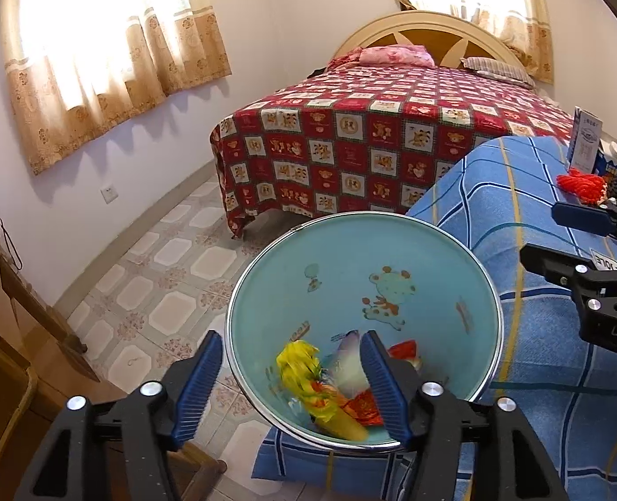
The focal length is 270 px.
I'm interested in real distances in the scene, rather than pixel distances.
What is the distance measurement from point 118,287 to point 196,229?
1.756ft

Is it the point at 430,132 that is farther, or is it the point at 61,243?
the point at 61,243

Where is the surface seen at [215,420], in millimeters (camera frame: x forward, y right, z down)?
(656, -266, 497)

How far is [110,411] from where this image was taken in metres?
0.055

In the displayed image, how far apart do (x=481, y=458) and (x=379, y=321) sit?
0.322m

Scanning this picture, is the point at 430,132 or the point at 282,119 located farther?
the point at 282,119

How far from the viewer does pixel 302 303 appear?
31.6 cm

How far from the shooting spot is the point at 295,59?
2339mm

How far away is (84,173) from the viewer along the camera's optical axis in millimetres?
1031

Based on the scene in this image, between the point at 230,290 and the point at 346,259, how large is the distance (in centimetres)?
82.8

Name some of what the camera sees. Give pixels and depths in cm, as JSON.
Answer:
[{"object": "yellow wrapper", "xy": [298, 366], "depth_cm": 24.2}, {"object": "blue bin", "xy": [460, 260], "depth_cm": 22.4}]

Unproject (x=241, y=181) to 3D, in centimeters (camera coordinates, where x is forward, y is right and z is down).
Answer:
(101.6, -25.5, -27.0)

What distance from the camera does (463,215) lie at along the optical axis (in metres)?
0.312

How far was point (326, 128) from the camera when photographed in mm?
754

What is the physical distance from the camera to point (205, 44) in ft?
4.717

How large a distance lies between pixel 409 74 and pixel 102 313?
6.726ft

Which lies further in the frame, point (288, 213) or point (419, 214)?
point (288, 213)

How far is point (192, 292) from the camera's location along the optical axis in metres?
1.060
